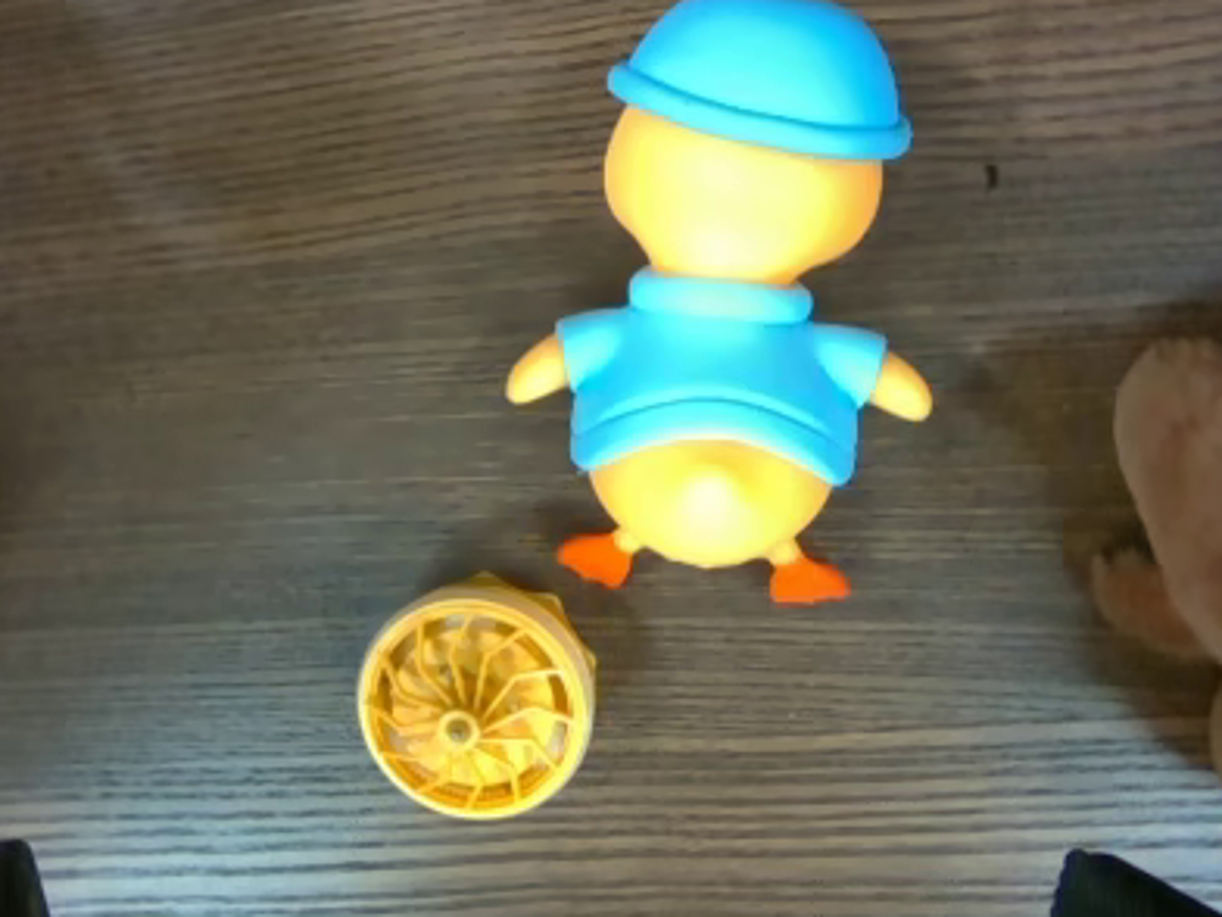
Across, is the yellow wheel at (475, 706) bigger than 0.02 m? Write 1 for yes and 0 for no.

1

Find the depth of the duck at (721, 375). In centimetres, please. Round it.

18 cm

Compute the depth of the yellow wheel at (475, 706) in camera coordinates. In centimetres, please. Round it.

22 cm

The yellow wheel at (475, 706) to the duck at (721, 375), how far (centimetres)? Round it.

9 cm

